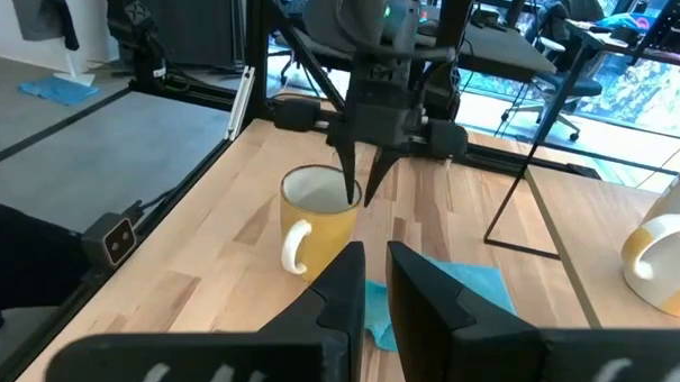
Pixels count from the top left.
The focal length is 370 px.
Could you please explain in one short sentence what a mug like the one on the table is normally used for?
It is normally used for drinking hot drinks such as coffee or tea.
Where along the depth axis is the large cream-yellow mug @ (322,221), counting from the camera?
1.2 feet
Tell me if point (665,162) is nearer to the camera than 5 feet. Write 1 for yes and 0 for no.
0
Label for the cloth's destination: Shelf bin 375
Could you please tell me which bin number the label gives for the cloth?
Shelf bin 375
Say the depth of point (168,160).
7.0 feet
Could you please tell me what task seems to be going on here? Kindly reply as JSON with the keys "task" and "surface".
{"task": "robot grippers handling a mug", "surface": "wooden tabletop"}
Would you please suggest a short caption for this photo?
Robot grippers at a wooden workbench
